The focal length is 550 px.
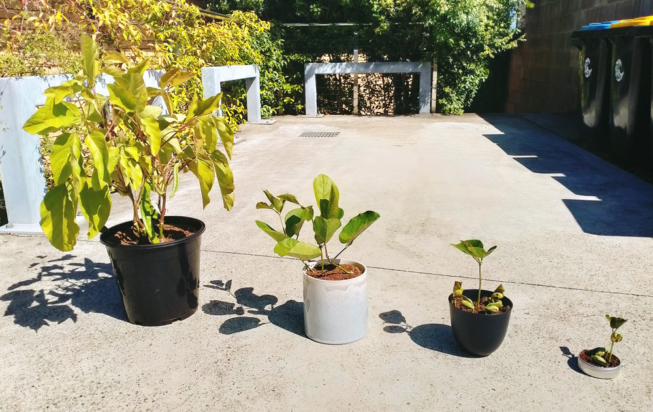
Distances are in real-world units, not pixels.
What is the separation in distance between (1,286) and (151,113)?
1.81 m

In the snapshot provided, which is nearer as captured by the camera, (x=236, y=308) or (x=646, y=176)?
(x=236, y=308)

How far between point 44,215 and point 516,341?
7.74ft

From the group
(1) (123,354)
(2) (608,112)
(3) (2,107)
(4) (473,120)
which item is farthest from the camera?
(4) (473,120)

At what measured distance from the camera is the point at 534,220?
4.67m

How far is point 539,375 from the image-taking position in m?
2.54

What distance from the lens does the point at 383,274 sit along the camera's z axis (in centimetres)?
368

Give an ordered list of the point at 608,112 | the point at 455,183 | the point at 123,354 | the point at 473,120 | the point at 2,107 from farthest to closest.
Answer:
the point at 473,120
the point at 608,112
the point at 455,183
the point at 2,107
the point at 123,354

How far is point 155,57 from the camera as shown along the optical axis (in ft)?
22.1

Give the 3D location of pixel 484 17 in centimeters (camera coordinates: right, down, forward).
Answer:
(306, -363, 1063)

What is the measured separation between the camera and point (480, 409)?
231 cm

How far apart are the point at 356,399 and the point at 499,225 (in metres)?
2.65

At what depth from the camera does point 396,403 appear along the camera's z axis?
7.73ft

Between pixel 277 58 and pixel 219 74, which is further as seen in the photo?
pixel 277 58

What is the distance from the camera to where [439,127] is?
9984 millimetres

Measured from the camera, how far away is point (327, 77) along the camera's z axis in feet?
40.8

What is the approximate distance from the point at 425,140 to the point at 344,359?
6351mm

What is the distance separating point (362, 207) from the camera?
202 inches

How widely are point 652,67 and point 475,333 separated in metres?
4.83

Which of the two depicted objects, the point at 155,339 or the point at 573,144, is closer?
the point at 155,339

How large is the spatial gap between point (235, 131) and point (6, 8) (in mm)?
4222

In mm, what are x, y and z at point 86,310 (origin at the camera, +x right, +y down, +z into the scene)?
(-1401, 612, 3213)

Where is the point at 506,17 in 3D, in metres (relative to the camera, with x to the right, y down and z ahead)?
(3.75, -3.92, 11.48)
